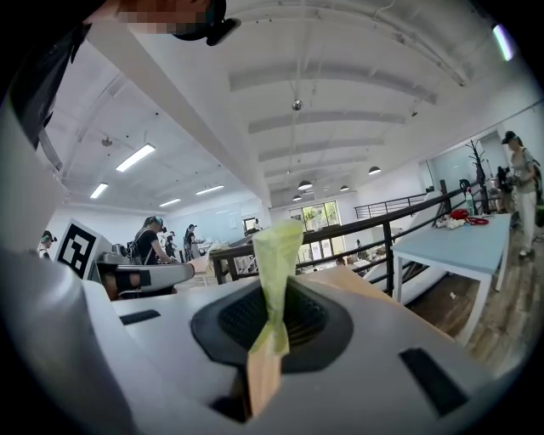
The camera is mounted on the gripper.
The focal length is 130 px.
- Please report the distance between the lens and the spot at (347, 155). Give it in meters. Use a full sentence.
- The spot at (347, 155) has a depth from the camera of 5.021 meters.
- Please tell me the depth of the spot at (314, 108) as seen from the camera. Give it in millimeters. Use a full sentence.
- Looking through the camera, the spot at (314, 108) is about 2669 millimeters away.
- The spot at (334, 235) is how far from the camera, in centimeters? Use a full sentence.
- The z-distance from the camera to the spot at (334, 235) is 94.6 centimeters.
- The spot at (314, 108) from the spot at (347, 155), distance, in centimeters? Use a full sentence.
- The distance separating the spot at (314, 108) and the spot at (347, 155) is roughly 320.8 centimeters.
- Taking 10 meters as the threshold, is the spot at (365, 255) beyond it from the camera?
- Nope.
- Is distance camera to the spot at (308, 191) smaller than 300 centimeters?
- Nope.
